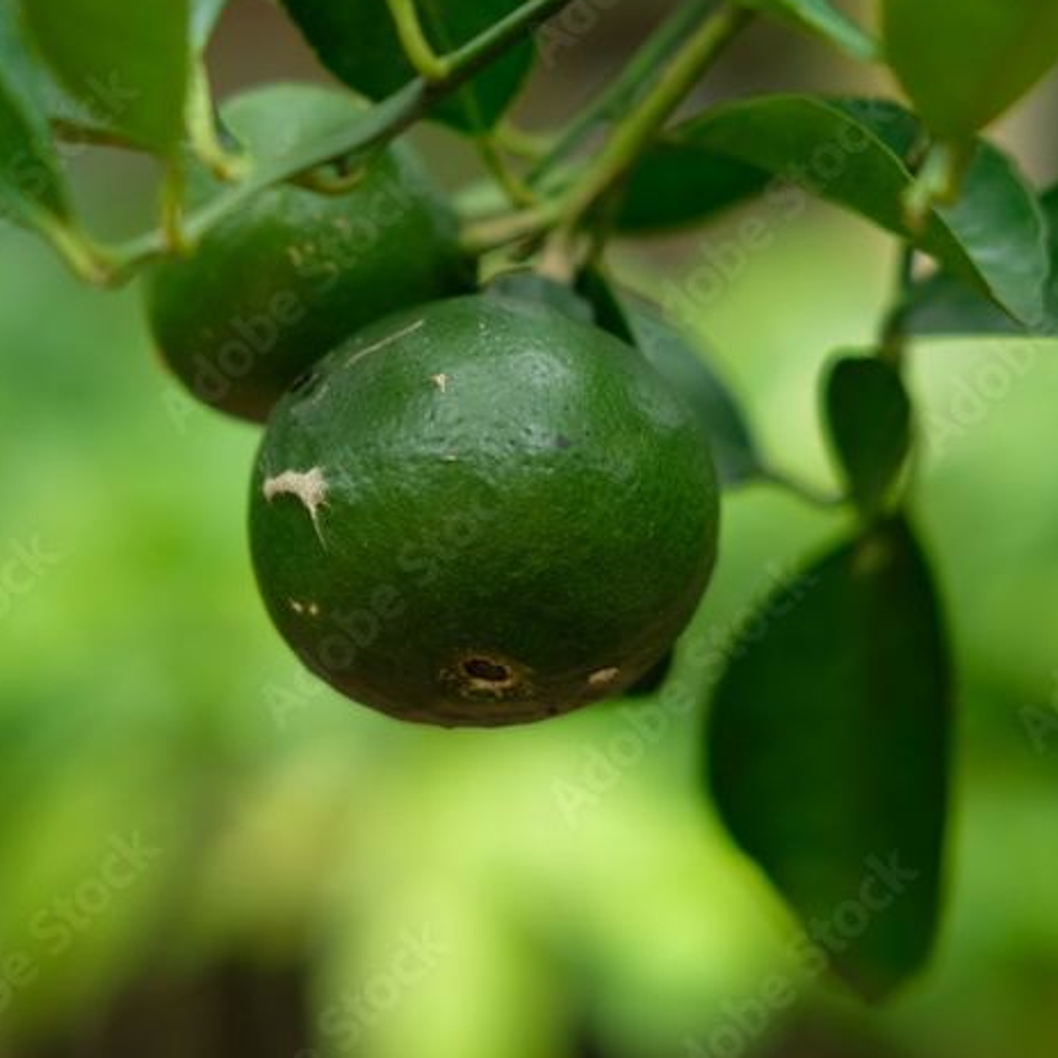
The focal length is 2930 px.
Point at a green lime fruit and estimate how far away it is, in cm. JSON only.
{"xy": [484, 514], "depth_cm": 27.6}
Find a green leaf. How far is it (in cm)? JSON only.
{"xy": [847, 751], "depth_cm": 36.0}
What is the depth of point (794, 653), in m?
0.364
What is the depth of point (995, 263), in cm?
27.9
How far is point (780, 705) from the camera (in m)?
0.364
